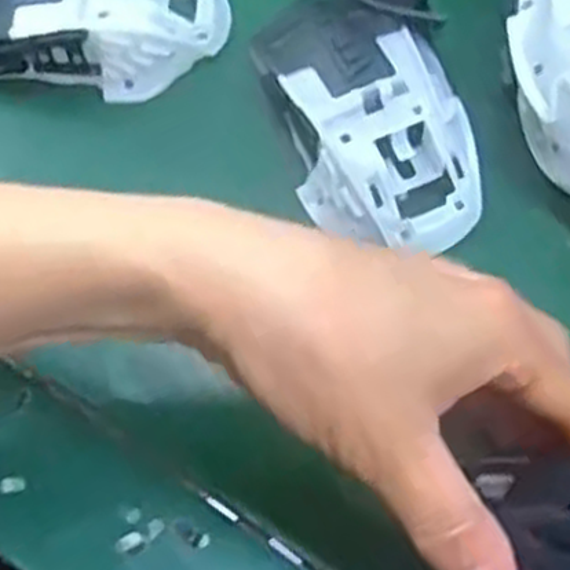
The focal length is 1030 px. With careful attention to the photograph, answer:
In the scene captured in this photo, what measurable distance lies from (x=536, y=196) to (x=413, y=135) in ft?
0.167

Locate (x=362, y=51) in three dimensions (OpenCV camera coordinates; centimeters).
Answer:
(2.8, -8.4, 36.9)

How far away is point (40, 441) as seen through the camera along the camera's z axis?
0.358 m

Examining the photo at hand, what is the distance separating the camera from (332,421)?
0.262m

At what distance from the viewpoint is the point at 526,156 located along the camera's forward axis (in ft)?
1.257

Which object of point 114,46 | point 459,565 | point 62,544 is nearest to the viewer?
point 459,565

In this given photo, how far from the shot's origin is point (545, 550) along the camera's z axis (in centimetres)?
26.9

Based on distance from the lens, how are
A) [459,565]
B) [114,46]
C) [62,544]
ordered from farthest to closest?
[114,46], [62,544], [459,565]

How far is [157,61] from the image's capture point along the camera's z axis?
1.323 ft

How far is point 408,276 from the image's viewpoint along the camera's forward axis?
0.269m

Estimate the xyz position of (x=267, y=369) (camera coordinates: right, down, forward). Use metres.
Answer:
(-0.004, 0.021, 0.261)

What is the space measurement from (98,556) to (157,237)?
13.4 centimetres

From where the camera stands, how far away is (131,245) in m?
0.259

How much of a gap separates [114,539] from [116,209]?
13.0 cm

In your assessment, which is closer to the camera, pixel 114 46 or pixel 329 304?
pixel 329 304

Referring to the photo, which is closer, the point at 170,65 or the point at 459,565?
the point at 459,565

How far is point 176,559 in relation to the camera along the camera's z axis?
34.0 centimetres

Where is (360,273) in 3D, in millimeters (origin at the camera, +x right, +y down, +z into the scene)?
(20, -3, 267)

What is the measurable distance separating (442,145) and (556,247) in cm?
5.6

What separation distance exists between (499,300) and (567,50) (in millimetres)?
110

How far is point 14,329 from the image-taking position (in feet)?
0.892

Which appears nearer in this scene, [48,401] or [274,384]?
[274,384]
